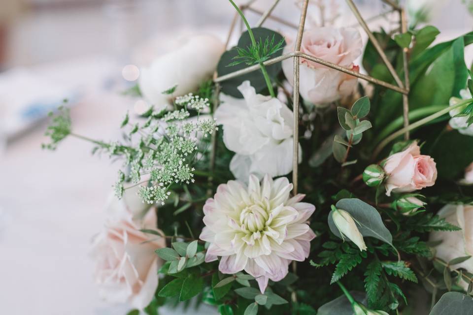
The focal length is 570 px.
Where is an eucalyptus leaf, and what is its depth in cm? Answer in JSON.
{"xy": [363, 220], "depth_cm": 44.0}
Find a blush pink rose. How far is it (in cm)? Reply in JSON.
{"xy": [127, 259], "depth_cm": 51.0}
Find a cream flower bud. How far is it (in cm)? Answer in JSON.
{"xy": [348, 227], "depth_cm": 42.5}
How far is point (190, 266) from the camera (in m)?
0.462
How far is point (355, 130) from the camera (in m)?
0.445
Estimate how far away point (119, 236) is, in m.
0.519
